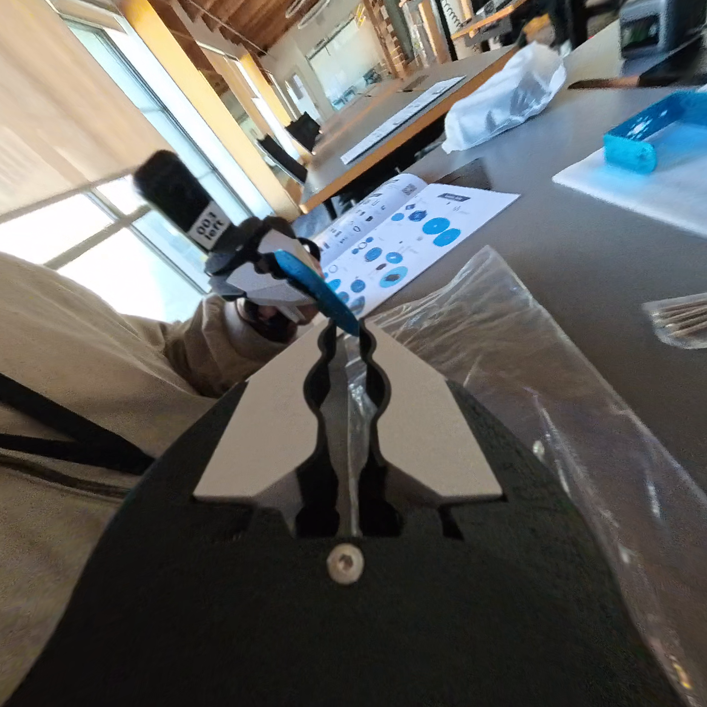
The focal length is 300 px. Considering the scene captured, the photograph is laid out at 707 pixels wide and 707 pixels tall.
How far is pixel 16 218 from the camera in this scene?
1.773 m

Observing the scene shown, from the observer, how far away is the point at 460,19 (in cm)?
296.8

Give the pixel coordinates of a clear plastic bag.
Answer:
[538, 384]

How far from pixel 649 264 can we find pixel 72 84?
3717mm

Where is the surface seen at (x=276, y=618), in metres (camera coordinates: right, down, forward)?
(-0.011, 0.038, 0.043)

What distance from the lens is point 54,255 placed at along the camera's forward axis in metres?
1.882

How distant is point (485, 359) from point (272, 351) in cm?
24.6

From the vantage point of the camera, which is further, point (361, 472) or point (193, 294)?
point (193, 294)

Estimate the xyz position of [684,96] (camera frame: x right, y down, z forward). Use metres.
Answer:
(0.280, -0.218, 0.261)

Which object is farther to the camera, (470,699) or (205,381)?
(205,381)

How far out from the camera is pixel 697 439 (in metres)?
0.142

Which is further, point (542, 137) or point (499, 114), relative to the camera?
point (499, 114)

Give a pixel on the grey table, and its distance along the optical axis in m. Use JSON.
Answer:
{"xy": [577, 235], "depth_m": 0.265}

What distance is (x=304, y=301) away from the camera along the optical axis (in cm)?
22.1

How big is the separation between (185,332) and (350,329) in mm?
274

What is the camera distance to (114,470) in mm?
238

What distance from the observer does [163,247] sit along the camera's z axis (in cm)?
276.5

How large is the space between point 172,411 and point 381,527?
0.236 meters

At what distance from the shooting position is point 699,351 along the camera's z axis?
16.2 centimetres

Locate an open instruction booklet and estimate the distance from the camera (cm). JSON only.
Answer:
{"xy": [420, 235], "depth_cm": 42.8}
